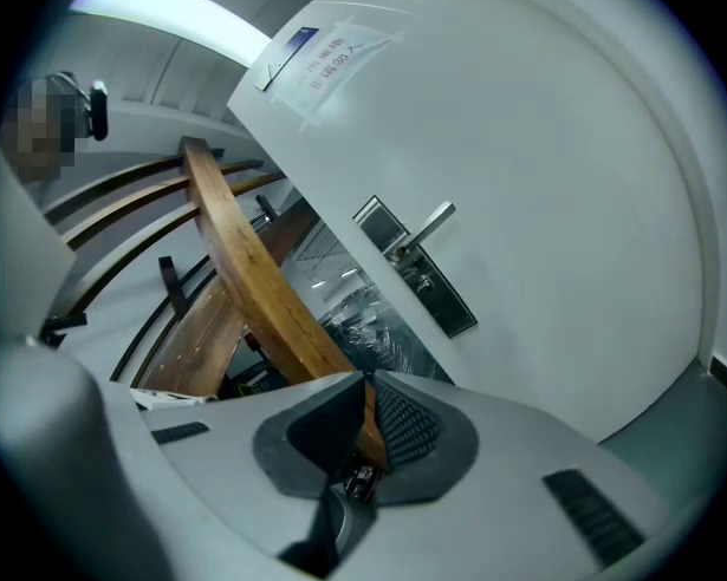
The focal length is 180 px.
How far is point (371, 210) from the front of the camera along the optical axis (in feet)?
1.146

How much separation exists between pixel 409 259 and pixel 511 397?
43.3 cm

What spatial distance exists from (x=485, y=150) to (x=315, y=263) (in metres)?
3.573

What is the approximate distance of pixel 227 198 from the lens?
604mm

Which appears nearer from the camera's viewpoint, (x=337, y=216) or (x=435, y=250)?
(x=435, y=250)

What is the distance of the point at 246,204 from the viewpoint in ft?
9.078

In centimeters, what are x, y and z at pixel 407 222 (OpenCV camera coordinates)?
(8.5, -13.3, 33.0)

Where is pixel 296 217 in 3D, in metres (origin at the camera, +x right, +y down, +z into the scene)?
(-0.492, -0.526, 1.203)

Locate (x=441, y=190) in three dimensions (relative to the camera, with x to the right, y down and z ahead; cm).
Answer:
(14.2, -18.3, 28.5)

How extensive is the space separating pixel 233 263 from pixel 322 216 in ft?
1.149

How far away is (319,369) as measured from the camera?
50.9 centimetres

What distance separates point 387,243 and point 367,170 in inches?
6.37

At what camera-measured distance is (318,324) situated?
607 millimetres

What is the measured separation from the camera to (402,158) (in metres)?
0.294

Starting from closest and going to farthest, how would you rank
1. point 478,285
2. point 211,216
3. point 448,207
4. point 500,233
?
point 448,207, point 500,233, point 478,285, point 211,216

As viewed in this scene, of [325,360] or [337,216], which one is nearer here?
[337,216]

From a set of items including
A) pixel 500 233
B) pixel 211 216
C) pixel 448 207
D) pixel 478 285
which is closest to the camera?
pixel 448 207

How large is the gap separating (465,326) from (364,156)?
415 mm

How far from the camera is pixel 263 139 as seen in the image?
412 mm

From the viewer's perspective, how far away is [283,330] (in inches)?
19.70

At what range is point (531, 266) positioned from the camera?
9.91 inches

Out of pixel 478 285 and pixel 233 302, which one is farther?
pixel 233 302

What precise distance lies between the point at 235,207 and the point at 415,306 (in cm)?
79.0
